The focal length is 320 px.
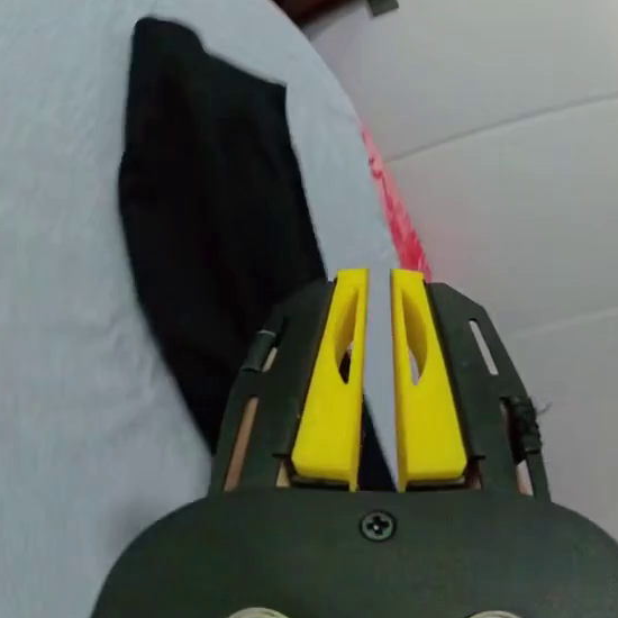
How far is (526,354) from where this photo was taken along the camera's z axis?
33.59 inches

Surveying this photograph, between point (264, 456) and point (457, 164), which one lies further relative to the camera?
point (457, 164)

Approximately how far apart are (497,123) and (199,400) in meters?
1.026

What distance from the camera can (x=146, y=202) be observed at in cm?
21.3

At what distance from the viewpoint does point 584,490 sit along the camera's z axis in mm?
830

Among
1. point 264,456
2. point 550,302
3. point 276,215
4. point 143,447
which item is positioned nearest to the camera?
point 264,456

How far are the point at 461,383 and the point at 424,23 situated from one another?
124.5 centimetres

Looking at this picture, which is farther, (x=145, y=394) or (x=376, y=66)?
(x=376, y=66)

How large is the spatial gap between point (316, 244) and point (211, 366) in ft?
0.832

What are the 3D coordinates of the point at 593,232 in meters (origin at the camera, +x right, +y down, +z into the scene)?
(0.830, -0.216, 0.651)

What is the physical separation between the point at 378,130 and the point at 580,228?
0.737 metres

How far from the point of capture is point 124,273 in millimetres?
206

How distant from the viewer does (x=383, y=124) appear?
920mm

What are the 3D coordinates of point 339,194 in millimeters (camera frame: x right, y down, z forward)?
(50, -201, 531)

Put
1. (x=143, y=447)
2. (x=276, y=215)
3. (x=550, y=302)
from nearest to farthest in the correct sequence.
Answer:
(x=143, y=447), (x=276, y=215), (x=550, y=302)

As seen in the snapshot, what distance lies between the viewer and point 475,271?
2.902 feet

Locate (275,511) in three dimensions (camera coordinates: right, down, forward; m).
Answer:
(-0.008, 0.038, 0.053)

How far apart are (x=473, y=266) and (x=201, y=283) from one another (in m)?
0.884

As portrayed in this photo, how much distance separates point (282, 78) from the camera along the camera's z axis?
1.401 ft

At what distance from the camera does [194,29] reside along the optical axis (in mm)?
275

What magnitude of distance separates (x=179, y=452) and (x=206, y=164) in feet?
0.744

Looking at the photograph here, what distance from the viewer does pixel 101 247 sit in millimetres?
196

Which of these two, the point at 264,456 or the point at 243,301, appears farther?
the point at 243,301
